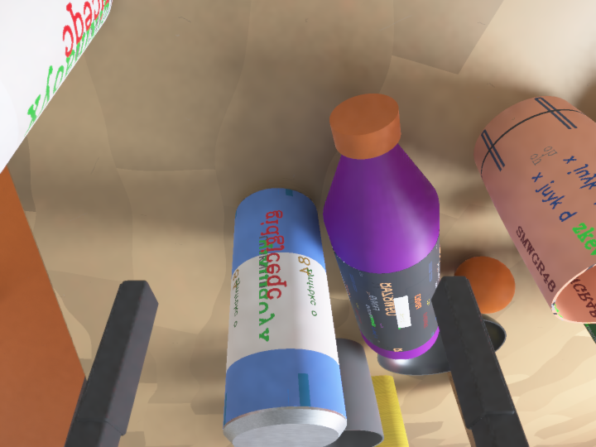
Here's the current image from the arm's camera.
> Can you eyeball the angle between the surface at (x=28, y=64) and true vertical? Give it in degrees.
0
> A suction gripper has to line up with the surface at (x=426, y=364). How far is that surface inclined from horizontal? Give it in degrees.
56
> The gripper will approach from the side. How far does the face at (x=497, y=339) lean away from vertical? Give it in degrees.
24
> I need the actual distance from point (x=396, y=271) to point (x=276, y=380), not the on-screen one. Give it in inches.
3.4
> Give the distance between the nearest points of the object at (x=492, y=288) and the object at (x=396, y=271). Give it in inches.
0.6
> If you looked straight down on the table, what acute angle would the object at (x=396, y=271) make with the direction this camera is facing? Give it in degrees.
12
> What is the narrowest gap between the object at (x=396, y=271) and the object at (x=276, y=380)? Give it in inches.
0.2
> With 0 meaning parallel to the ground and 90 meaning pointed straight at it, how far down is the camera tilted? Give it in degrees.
43
